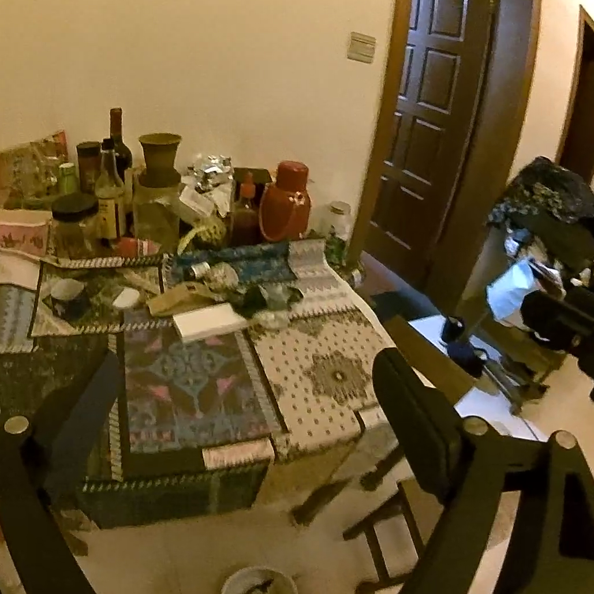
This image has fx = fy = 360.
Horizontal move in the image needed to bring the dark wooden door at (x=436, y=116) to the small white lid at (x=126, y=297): left.
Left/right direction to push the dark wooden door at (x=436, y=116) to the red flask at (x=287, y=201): left.
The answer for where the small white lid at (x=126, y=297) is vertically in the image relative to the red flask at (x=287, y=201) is down.
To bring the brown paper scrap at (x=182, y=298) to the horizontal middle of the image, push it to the right.
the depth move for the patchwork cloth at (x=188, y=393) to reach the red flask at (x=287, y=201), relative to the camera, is farther
